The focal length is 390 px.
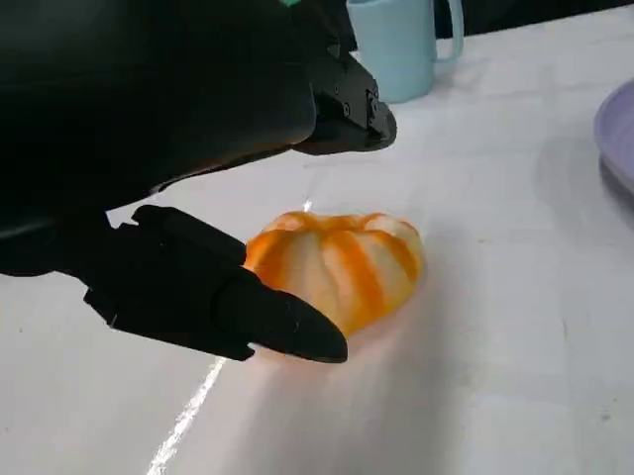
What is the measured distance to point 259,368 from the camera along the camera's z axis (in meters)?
0.21

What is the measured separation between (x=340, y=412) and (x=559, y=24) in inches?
19.12

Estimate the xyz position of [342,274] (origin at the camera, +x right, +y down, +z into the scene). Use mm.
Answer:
(9, 16, 181)

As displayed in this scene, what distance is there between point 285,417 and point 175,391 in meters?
0.07

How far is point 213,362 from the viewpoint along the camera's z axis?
224mm

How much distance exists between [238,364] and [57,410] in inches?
4.66

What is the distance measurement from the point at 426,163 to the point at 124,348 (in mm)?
256

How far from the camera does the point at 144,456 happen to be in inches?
7.57

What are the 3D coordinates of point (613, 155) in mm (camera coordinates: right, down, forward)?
(163, -47, 215)

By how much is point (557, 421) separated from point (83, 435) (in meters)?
0.23

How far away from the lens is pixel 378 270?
0.610 ft

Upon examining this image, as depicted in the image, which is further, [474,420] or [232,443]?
[232,443]

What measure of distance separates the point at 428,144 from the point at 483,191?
8.2cm

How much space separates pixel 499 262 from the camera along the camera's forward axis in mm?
215

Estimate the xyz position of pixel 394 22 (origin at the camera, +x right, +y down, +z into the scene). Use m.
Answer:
(0.063, -0.190, 0.337)

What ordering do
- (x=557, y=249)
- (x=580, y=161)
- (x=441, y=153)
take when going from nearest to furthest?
(x=557, y=249) < (x=580, y=161) < (x=441, y=153)

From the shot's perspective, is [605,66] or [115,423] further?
[605,66]

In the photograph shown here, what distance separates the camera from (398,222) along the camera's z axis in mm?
206

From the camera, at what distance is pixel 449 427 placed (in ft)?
0.53

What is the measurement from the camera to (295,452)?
17.2 cm

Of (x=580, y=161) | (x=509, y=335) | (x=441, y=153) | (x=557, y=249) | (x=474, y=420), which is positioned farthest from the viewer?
(x=441, y=153)

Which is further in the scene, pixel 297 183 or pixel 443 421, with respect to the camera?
pixel 297 183

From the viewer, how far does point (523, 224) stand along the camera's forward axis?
23.0cm
